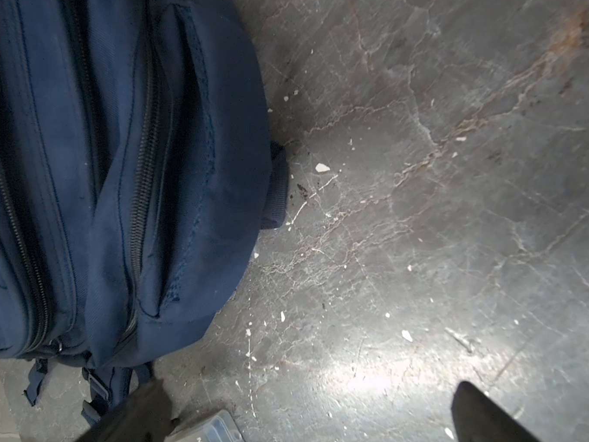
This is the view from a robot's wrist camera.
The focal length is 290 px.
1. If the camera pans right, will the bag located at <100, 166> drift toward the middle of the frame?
no
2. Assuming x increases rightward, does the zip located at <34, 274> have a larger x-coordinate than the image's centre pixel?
no
